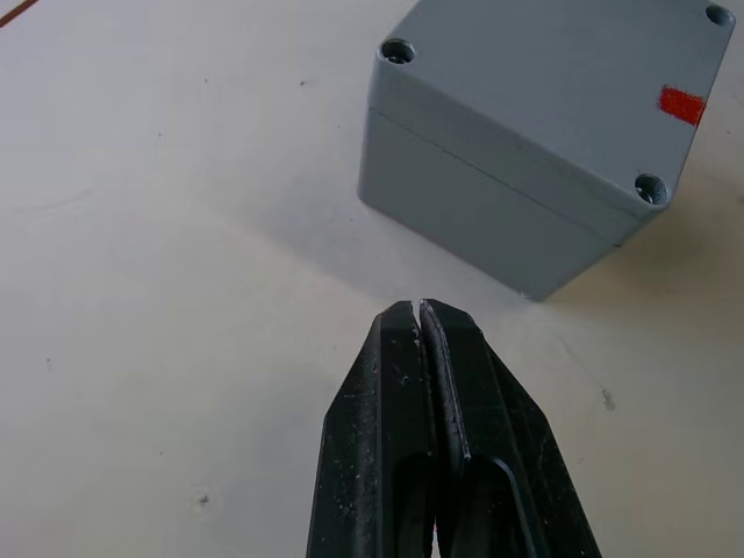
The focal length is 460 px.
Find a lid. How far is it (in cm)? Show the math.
Position in the image: (558, 93)
Edges: (398, 27), (693, 134)
Apparent size = √((693 − 398)² + (134 − 27)²) = 314 px
Physical size ≈ 7.3 cm
Depth = focal length × physical size ÷ apparent size = 460 × 7.3 ÷ 314 = 10.7 cm
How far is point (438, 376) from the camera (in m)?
0.07
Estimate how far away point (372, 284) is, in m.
0.14
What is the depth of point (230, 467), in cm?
11.4
